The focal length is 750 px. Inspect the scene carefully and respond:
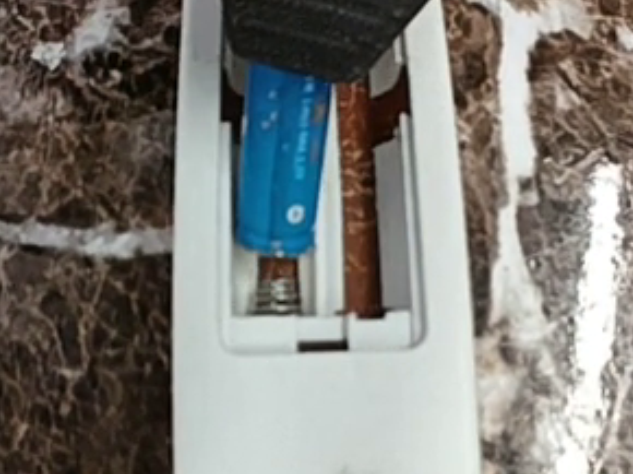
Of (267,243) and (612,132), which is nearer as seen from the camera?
(267,243)

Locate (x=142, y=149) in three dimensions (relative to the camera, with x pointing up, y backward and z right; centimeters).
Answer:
(1.4, -11.4, -2.7)

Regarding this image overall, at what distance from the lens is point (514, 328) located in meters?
0.11

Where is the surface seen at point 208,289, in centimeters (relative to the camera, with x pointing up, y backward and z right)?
(-0.6, -8.7, -1.3)

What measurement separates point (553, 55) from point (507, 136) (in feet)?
0.06

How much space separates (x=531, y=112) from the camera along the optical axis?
0.382 feet

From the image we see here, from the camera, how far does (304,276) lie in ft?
0.30

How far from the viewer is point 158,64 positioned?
0.388 feet

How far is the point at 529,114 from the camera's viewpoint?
11.6cm

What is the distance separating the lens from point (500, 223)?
0.11 metres

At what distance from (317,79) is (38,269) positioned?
5.4 centimetres

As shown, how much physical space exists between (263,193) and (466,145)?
41 mm

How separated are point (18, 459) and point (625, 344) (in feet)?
0.30

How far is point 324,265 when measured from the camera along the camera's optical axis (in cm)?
9.2

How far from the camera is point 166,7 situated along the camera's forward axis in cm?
12.1

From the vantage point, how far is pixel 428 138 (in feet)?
0.30

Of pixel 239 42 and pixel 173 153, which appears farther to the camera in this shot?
pixel 173 153

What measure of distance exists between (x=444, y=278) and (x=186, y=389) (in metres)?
0.03

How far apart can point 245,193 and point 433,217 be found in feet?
0.07

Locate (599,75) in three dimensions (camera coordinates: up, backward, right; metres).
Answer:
(0.028, -0.119, 0.047)

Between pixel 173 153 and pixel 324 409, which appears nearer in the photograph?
pixel 324 409
